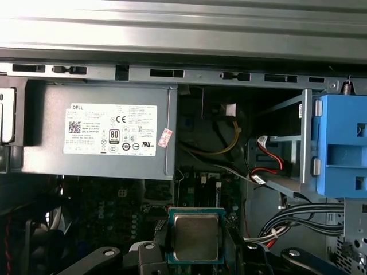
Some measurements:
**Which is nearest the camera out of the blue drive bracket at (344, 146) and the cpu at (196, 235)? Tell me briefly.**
The cpu is closest.

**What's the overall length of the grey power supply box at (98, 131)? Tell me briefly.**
Somewhere around 120 millimeters.

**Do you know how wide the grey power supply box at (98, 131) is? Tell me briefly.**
78 millimeters or so.

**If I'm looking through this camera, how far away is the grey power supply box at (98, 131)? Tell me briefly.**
Somewhere near 191 millimeters.

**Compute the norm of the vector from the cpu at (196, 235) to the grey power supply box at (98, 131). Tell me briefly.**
Roughly 114 millimeters in a straight line.

